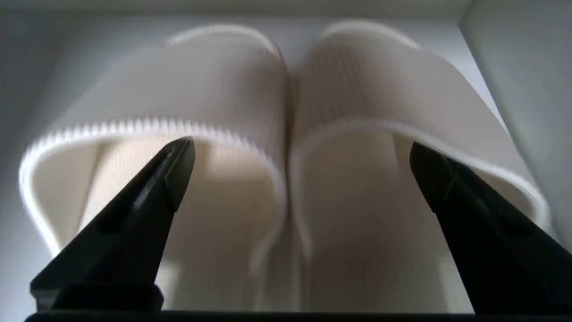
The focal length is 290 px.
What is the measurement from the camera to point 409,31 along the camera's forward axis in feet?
0.662

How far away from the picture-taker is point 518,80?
160 millimetres

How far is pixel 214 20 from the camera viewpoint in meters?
0.204

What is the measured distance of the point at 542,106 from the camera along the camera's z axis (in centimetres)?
14.7

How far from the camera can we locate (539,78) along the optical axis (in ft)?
0.489

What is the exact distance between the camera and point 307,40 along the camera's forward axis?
19.6cm

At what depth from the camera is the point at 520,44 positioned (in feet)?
0.524

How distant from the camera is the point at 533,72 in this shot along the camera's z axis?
152 millimetres

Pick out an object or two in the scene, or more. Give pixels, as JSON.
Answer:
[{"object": "slippers", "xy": [295, 206]}]
